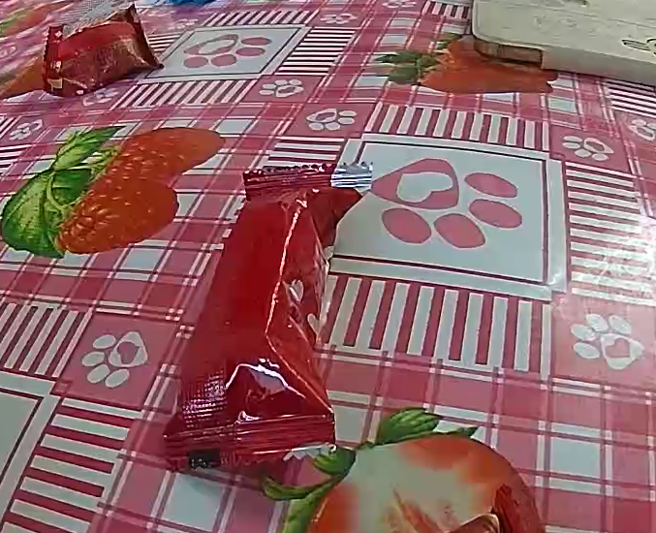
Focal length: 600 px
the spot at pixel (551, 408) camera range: 12.6cm
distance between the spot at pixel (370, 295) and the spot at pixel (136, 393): 6.5cm
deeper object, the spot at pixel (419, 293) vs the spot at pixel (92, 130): the spot at pixel (92, 130)
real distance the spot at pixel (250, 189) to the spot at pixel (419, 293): 5.7cm
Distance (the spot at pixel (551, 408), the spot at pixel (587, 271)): 4.9cm
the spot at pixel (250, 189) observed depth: 17.1cm
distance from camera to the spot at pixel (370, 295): 15.6cm
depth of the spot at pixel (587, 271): 15.6cm
